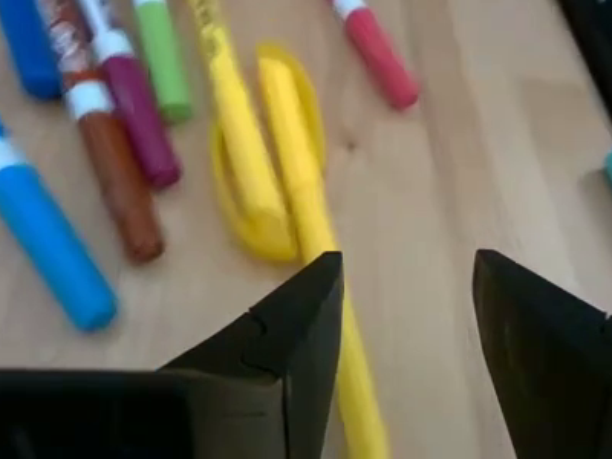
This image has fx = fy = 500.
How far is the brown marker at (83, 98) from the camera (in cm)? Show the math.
True span ~ 1.2 cm
Edge pixels: (68, 105), (108, 89)
Apparent span = sqrt((108 - 68)**2 + (105 - 89)**2) = 43 px
Distance = focal length * true span / apparent span = 500 * 1.2 / 43 = 14.0 cm
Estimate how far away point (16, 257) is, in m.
0.13
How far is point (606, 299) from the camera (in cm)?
17.6
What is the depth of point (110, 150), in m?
0.14
